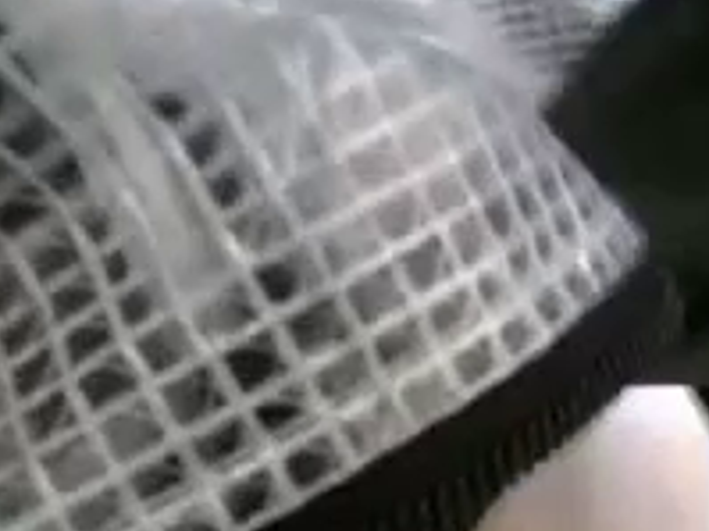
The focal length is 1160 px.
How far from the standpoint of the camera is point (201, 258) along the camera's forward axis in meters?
0.08

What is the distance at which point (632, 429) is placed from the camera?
0.26m

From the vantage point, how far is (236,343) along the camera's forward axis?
0.07 meters

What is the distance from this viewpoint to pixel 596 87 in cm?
16.1

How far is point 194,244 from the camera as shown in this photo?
0.253ft
